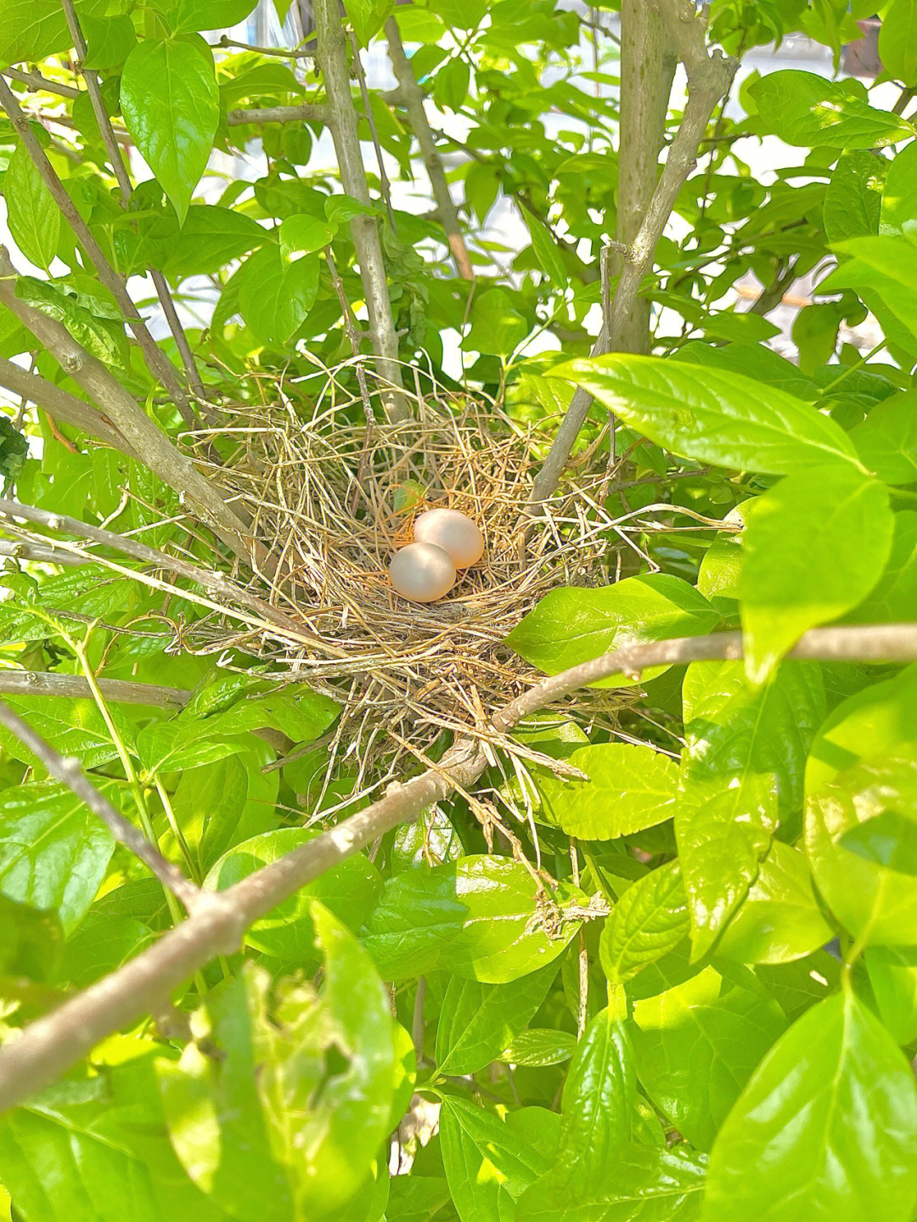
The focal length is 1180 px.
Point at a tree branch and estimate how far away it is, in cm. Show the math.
Location: (428, 149)
Endpoints: (389, 19), (469, 278)
Apparent size = sqrt((469 - 389)^2 + (278 - 19)^2) = 271 px
Physical size ≈ 16.4 cm
Distance from the camera = focal length * physical size / apparent size = 1180 * 16.4 / 271 = 71.4 cm
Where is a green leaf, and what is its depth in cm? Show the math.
Location: (712, 414)
Endpoints: (551, 370), (853, 456)
Apparent size = sqrt((853 - 551)^2 + (456 - 370)^2) = 314 px
Physical size ≈ 9.1 cm
Distance from the camera = focal length * physical size / apparent size = 1180 * 9.1 / 314 = 34.2 cm
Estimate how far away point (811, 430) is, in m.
0.339
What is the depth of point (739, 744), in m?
0.380
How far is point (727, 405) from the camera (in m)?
0.343
